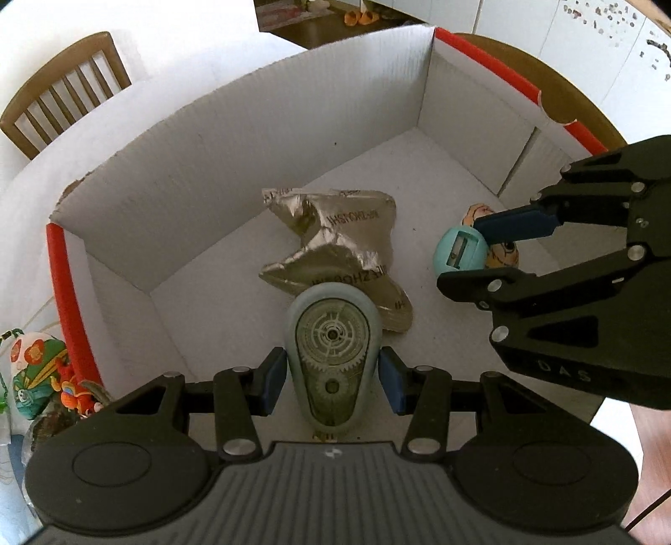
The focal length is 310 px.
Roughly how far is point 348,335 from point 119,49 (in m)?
1.203

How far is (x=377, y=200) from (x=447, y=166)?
4.12 inches

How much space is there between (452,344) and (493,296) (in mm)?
87

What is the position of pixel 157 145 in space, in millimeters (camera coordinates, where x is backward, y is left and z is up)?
(-136, 92, 70)

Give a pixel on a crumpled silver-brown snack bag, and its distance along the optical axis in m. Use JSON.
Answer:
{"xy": [336, 247], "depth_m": 0.170}

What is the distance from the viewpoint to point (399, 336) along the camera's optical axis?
0.644ft

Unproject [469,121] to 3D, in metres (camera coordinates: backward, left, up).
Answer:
(-0.210, -0.108, 0.125)

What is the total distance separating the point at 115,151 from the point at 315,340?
33.2 centimetres

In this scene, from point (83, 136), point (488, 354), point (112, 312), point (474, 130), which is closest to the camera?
point (112, 312)

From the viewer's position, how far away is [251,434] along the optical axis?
0.065 meters

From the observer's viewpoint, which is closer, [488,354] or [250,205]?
[488,354]

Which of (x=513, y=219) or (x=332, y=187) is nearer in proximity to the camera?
(x=513, y=219)

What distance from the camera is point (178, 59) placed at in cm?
85.2

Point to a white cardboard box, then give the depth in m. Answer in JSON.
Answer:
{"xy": [235, 147], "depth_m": 0.172}

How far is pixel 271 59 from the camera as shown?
331 millimetres

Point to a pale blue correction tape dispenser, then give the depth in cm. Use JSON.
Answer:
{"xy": [333, 351], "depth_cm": 15.1}

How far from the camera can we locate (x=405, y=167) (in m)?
0.249

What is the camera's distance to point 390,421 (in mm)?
176

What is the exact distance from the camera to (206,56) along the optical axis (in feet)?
1.139

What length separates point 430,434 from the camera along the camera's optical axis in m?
0.063
